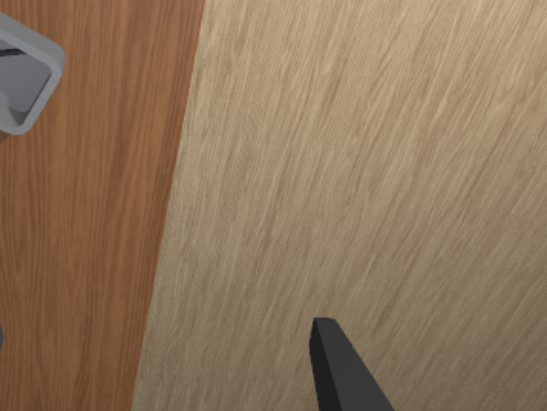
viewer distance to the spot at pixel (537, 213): 1.82 metres
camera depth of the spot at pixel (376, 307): 1.94 metres
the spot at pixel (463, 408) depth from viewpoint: 2.48 metres
